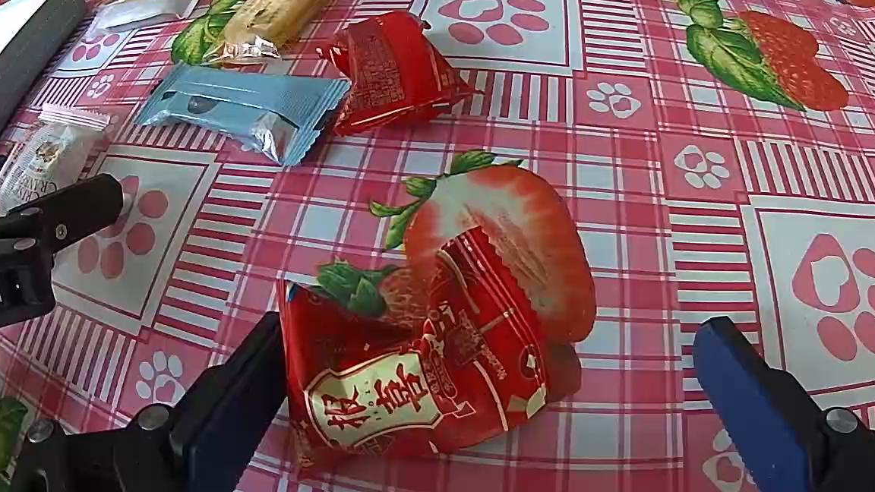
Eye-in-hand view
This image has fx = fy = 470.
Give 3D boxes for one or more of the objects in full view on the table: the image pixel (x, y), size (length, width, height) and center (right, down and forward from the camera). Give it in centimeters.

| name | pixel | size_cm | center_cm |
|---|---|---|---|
| red snack packet | [473, 370] | [5.8, 4.2, 2.8] | [-0.7, 2.6, 10.1] |

